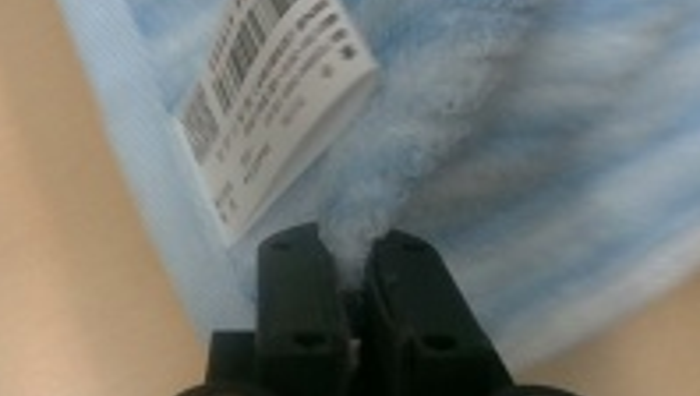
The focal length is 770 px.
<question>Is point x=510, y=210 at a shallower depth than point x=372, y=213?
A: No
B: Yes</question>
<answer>A</answer>
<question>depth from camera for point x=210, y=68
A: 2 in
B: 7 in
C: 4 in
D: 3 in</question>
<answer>B</answer>
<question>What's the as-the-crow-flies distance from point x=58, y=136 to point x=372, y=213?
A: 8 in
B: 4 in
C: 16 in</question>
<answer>B</answer>
